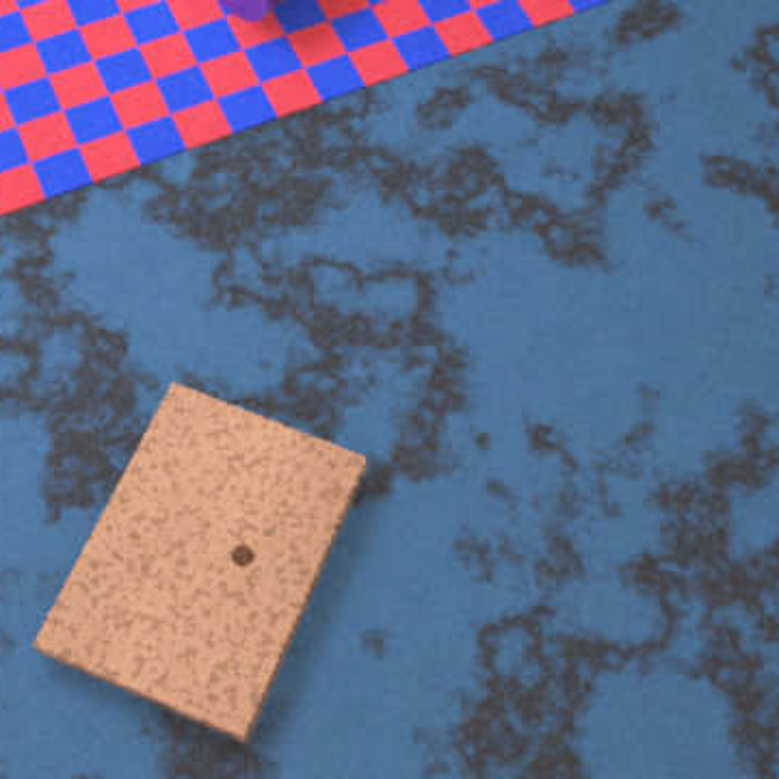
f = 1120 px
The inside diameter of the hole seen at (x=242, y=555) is 0.8cm.
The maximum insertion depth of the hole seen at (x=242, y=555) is 0.7cm.
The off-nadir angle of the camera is 26°.
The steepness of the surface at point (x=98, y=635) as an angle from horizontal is 0°.
